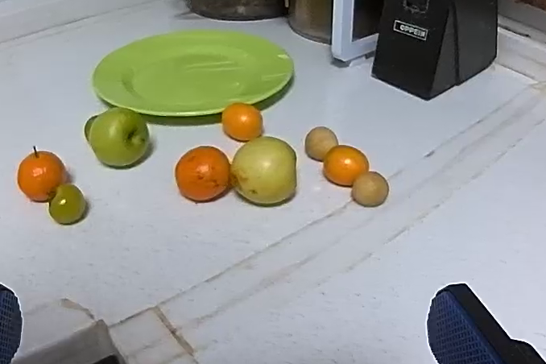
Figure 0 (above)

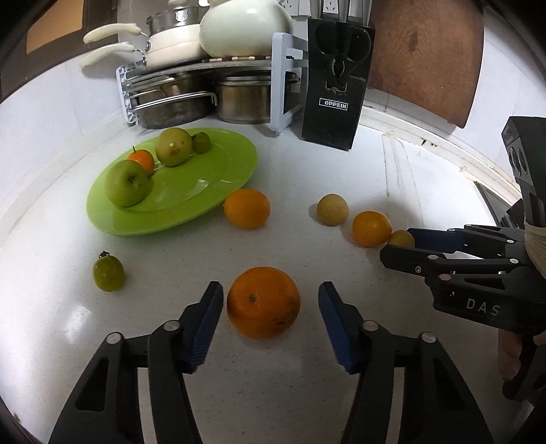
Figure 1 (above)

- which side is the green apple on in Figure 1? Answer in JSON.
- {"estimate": "left"}
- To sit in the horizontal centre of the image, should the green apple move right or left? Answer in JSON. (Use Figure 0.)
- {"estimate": "right"}
